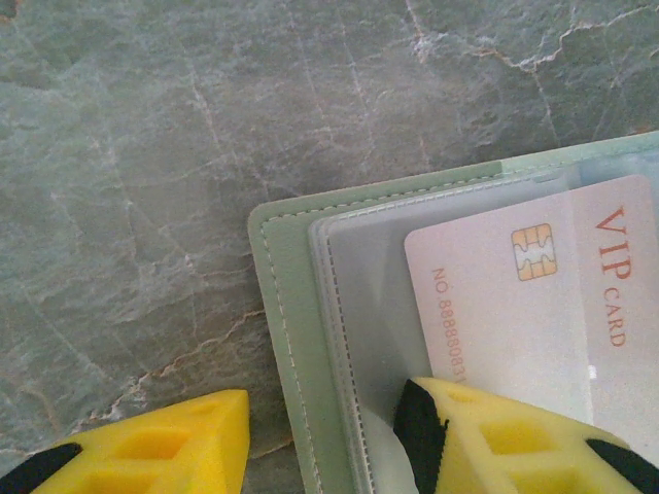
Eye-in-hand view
distance from camera to the open green wallet located at (283,309) (mm) ... 90
distance from the open green wallet located at (283,309) to the spot at pixel (350,387) (mm) ... 24
Distance (the spot at pixel (221,376), the spot at pixel (593,70)) (mm) ... 114
camera range to the spot at pixel (221,376) (mm) ... 93
camera range to the spot at pixel (338,260) (mm) ... 87
distance from camera to the spot at pixel (350,387) (mm) ... 92
range to the spot at pixel (593,70) (mm) ... 96
distance camera to the spot at pixel (76,66) (mm) ... 82
